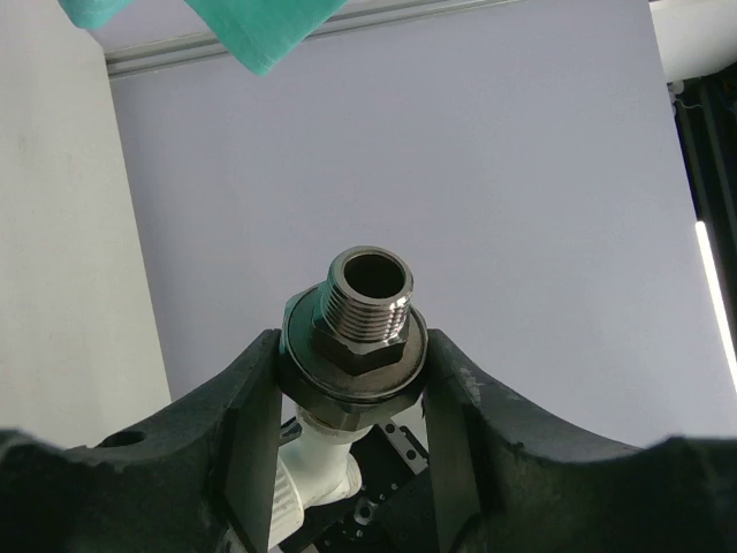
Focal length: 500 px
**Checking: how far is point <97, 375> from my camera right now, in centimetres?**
55.5 centimetres

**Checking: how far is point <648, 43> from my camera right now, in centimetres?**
87.6 centimetres

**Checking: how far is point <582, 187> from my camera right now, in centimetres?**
85.2 centimetres

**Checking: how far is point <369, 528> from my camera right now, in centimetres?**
27.9 centimetres

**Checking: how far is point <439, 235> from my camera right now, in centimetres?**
83.5 centimetres

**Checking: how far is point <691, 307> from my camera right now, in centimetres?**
84.7 centimetres

